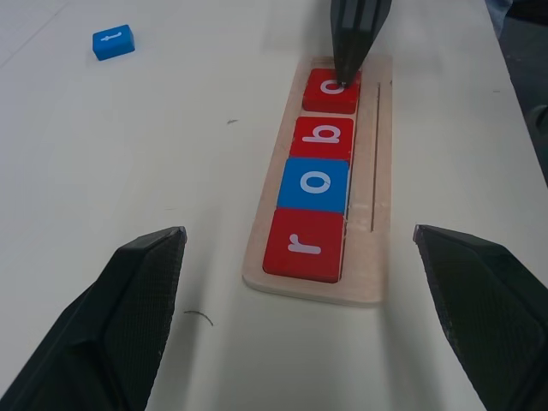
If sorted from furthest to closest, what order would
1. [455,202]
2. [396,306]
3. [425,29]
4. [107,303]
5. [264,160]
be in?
1. [425,29]
2. [264,160]
3. [455,202]
4. [396,306]
5. [107,303]

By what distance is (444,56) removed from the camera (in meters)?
0.222

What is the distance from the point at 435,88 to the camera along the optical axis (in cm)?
20.5

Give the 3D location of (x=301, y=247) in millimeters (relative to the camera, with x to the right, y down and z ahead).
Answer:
(12, 17, 142)

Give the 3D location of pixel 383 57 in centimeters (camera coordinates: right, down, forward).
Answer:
(7.2, -9.8, 21.8)

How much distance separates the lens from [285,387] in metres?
0.122

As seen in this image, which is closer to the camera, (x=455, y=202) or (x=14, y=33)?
(x=455, y=202)

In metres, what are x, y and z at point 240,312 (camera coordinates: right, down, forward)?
(-0.014, 0.043, 0.139)

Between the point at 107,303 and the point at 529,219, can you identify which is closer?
the point at 107,303

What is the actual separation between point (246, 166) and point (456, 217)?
108 millimetres

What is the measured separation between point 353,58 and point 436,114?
0.188 ft

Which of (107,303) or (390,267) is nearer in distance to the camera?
(107,303)

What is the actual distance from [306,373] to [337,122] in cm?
12.4

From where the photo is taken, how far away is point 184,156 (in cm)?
19.6

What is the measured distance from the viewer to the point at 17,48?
0.302 meters

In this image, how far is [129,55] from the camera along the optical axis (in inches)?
10.62

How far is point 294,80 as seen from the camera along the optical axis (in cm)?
21.7

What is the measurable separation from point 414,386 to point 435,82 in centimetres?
17.5

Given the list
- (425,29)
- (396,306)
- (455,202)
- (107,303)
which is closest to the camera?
(107,303)

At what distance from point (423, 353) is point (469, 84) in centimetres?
16.6

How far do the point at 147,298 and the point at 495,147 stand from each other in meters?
0.182

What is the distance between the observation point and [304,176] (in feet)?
0.536

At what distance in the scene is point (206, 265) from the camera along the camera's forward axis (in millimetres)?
154
